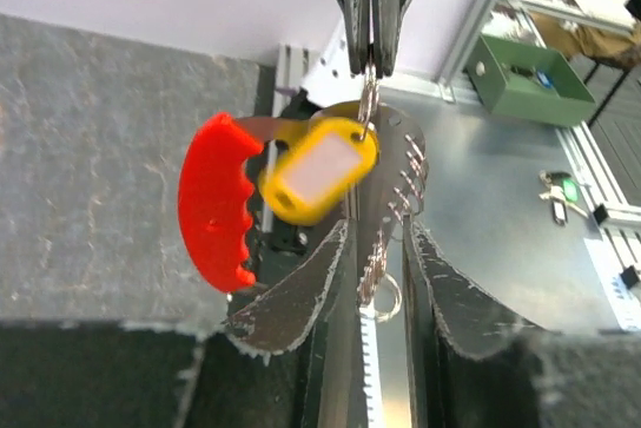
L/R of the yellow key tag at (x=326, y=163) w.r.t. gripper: left
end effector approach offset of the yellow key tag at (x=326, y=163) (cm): 2
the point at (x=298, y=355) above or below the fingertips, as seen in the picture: below
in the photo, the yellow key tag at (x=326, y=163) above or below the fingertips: above
